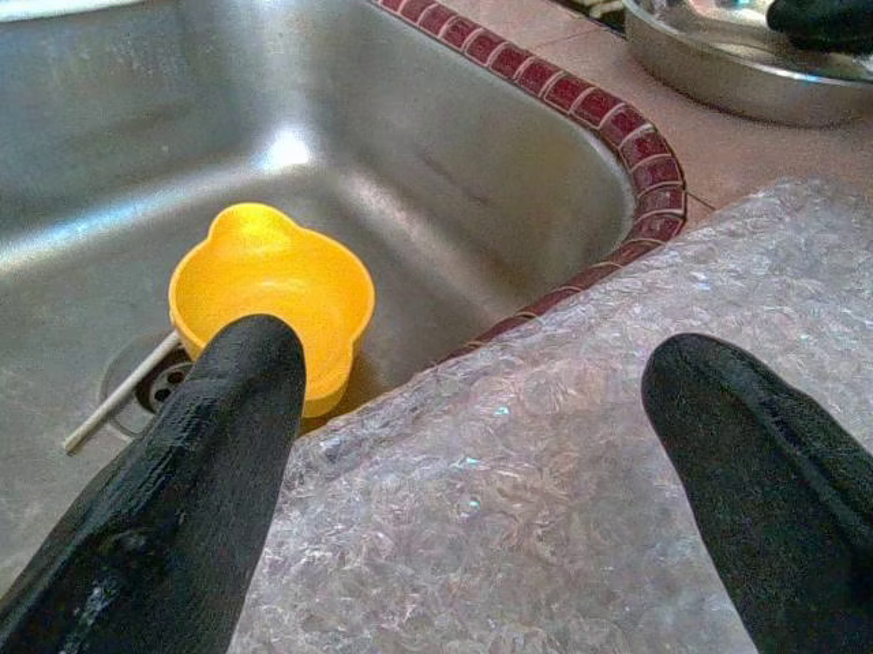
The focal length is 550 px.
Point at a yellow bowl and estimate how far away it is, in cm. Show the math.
Position in the image: (259, 265)
Edges: (184, 257), (357, 347)
Apparent span = √((357 − 184)² + (347 − 257)²) = 195 px
True span ≈ 10.7 cm
Distance = focal length × true span / apparent span = 550 × 10.7 / 195 = 30.2 cm
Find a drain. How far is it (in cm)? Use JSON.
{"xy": [153, 391], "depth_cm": 31.3}
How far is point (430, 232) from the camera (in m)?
0.377
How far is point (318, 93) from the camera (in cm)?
38.5
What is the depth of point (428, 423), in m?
0.121
